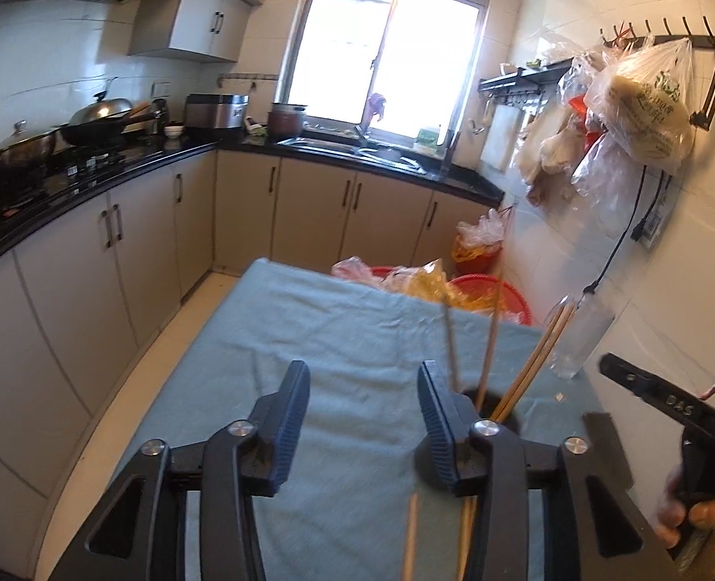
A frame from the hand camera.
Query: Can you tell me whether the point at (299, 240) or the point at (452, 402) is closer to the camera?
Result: The point at (452, 402)
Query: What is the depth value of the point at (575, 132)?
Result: 67.1 cm
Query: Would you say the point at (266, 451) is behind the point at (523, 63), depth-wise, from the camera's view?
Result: No
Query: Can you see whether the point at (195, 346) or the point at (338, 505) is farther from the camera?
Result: The point at (195, 346)
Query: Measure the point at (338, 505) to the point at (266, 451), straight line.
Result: 24.7 cm
